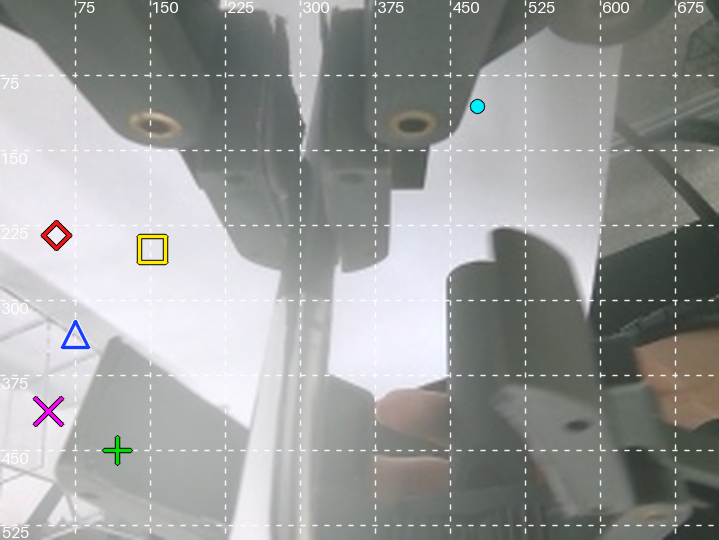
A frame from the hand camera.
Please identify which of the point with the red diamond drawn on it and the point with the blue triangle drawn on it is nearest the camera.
The point with the red diamond drawn on it

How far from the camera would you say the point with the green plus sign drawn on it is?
10 cm

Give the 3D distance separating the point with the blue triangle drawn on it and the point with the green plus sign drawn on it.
25 cm

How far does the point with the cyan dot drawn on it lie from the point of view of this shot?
27 cm

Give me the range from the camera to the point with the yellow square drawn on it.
29 cm

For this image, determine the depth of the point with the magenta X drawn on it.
27 cm

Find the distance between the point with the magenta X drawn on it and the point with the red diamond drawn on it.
8 cm

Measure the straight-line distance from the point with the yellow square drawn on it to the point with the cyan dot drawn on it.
17 cm

